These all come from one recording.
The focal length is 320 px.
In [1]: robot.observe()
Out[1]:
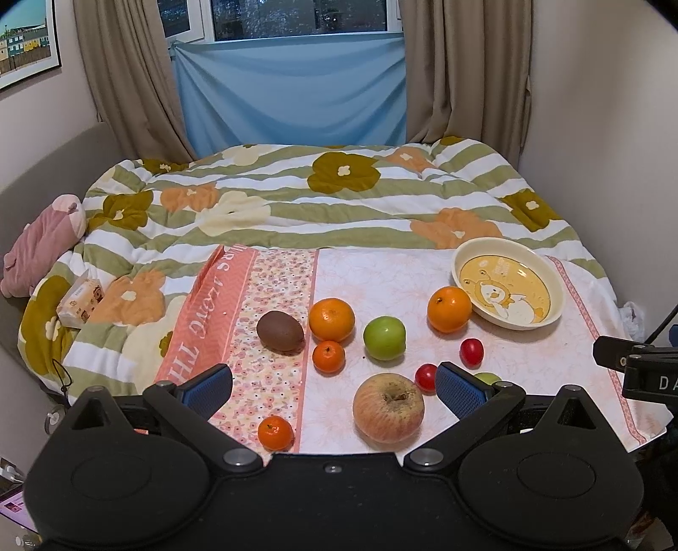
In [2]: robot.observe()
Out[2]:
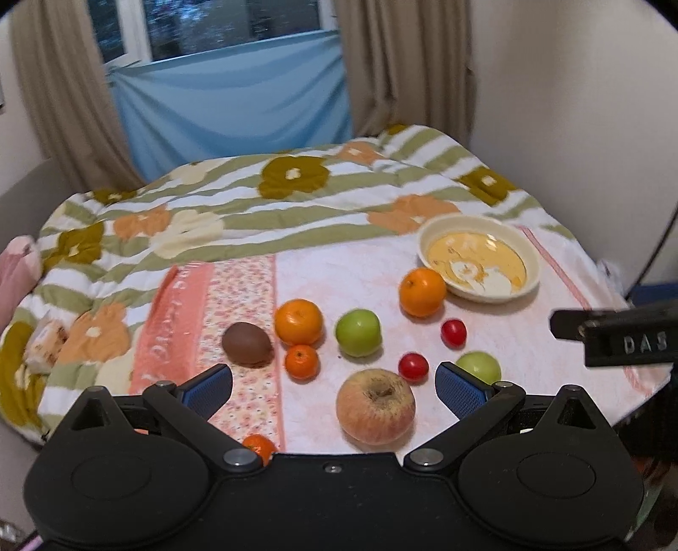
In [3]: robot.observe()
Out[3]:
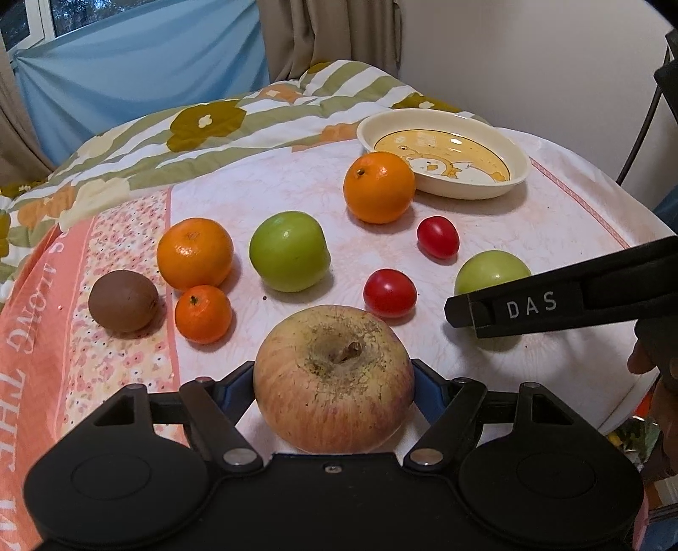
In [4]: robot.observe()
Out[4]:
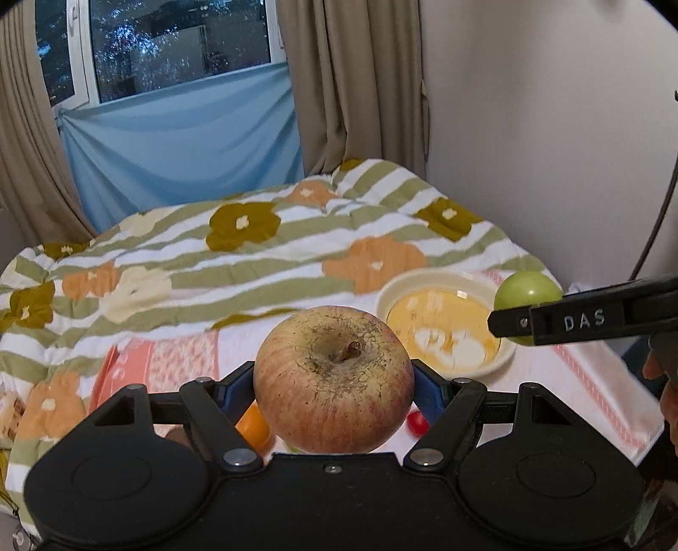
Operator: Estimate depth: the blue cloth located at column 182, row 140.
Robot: Around 123.1 centimeters
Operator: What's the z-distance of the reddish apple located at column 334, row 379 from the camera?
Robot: Around 11.2 centimeters
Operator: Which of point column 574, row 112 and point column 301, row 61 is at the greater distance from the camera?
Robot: Point column 301, row 61
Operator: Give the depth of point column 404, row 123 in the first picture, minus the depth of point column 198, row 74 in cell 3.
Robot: 38.6 centimeters
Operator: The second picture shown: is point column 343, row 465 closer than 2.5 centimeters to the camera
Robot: No
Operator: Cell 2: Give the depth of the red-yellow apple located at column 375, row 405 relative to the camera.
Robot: Around 25.1 centimeters
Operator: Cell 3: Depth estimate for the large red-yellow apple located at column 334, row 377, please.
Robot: Around 11.3 centimeters
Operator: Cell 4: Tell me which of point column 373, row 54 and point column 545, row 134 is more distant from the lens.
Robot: Point column 373, row 54
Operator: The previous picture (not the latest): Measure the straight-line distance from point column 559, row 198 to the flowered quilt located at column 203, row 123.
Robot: Around 92.0 centimeters
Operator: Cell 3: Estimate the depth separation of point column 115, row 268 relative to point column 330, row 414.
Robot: Around 14.1 centimeters
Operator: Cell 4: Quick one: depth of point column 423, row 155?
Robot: Around 146.1 centimeters
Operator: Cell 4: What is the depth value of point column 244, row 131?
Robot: Around 131.9 centimeters
